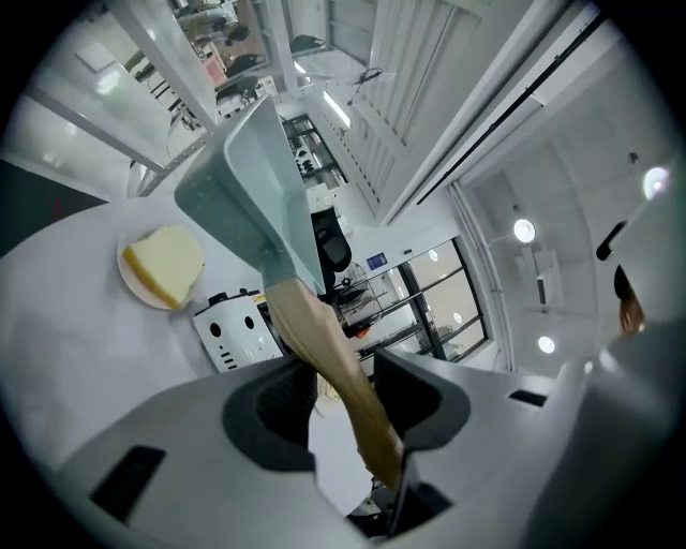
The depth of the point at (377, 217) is 3.6 m.
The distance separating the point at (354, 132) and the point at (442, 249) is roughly 3.7 m.
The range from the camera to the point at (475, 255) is 3.7 m.
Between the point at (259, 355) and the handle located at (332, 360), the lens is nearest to the handle located at (332, 360).
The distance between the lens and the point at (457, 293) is 4.1 m.
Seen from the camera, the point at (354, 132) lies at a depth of 2.8 m.
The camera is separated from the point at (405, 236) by 3.8 m.
